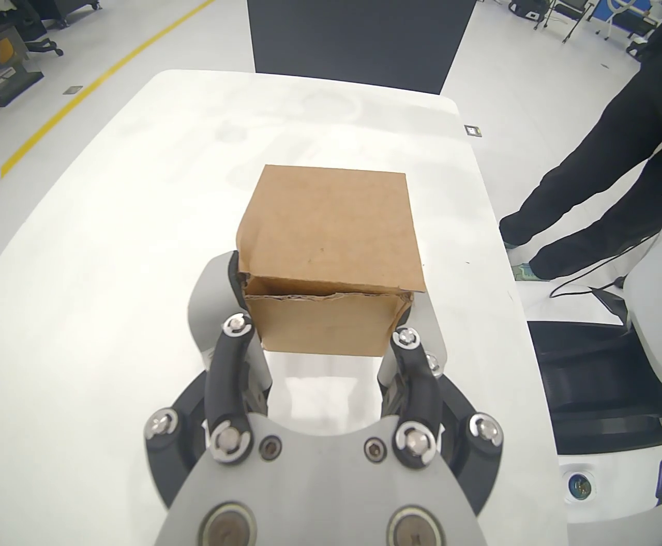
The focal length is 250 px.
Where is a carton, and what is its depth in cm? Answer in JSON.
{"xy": [331, 223], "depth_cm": 11.7}
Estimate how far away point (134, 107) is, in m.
0.402
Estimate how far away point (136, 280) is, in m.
0.253
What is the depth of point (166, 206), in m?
0.301
